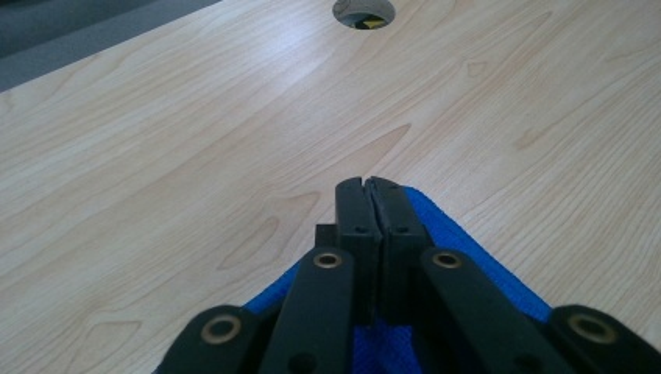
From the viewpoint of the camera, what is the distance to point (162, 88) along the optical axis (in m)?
0.22

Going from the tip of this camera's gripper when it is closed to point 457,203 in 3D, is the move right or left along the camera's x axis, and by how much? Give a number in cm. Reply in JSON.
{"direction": "right", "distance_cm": 5.7}

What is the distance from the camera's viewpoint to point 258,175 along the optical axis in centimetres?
18.4

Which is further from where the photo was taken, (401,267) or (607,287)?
(607,287)

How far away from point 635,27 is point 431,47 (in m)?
0.17

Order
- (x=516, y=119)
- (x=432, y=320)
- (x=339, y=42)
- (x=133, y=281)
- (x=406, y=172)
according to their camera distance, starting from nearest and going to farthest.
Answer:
(x=432, y=320) < (x=133, y=281) < (x=406, y=172) < (x=516, y=119) < (x=339, y=42)

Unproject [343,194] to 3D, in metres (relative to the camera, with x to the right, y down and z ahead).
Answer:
(0.004, 0.002, 0.111)

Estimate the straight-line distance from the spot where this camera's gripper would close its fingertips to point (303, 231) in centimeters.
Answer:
6.0

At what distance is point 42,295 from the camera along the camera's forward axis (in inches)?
5.88

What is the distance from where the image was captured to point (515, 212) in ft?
0.57

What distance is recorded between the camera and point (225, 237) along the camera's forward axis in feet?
0.54

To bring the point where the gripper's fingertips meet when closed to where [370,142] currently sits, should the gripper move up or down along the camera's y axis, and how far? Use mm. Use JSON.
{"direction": "up", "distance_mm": 33}

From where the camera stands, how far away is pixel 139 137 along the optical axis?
19.6cm

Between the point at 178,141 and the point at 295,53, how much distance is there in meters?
0.10

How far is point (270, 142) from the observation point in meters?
0.20

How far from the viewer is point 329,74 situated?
0.23 m

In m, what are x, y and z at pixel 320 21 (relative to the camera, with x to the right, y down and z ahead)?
(-0.008, -0.127, 0.257)

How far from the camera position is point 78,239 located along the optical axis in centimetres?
16.3

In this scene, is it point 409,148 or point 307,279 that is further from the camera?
point 409,148

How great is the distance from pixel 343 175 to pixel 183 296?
0.321ft

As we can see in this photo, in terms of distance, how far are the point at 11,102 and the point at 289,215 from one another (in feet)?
0.64

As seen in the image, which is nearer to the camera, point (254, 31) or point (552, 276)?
point (552, 276)

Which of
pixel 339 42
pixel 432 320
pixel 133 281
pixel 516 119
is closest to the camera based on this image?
pixel 432 320

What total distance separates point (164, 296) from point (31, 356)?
0.05 metres

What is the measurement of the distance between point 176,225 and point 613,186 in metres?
0.23

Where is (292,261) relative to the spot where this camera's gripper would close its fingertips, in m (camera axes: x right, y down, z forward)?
(-0.028, 0.027, 0.046)

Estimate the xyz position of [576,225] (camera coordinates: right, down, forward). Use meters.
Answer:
(0.125, 0.019, 0.171)
